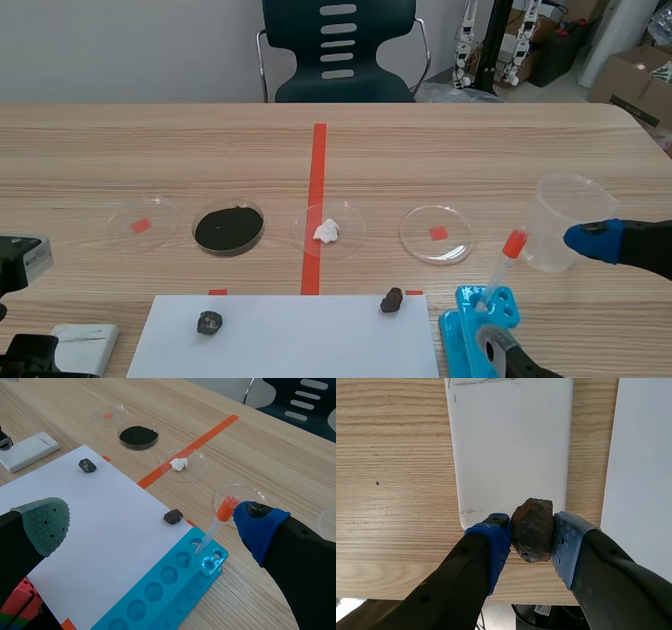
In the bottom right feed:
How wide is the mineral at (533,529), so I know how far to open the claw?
2 cm
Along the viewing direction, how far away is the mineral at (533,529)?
12 cm
